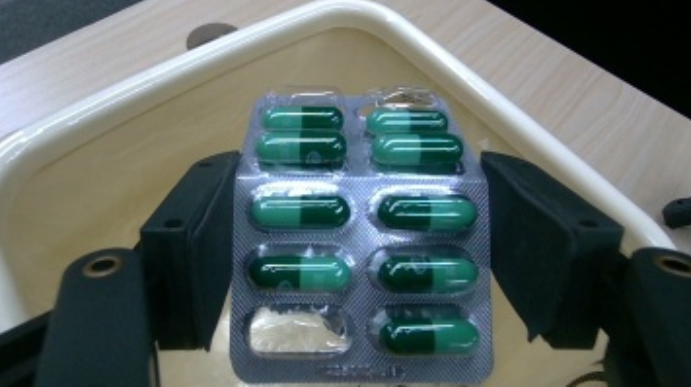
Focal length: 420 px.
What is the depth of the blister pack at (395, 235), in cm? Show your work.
Physical span ≈ 5.3 cm
Edges: (234, 235), (487, 235)
Apparent span = 487 − 234 = 253 px
Distance = focal length × physical span ÷ apparent span = 420 × 5.3 ÷ 253 = 8.8 cm
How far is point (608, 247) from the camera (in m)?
0.068
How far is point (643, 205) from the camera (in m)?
0.316
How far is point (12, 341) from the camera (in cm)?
6.0
